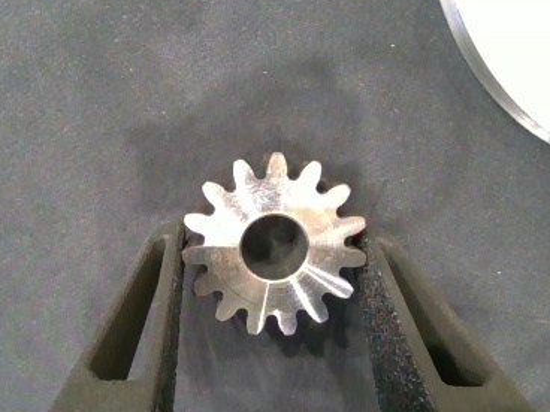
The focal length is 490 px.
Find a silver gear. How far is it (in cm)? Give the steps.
Position in the image: (272, 199)
Opposite edges: (271, 313), (278, 152)
Size in the image = √((278 - 271)² + (313 - 152)²) = 161 px
Actual size ≈ 3.7 cm
Distance = focal length · actual size / size in the image = 490 · 3.7 / 161 = 11.3 cm
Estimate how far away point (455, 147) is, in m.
0.13
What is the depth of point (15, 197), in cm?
13.2
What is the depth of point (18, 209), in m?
0.13
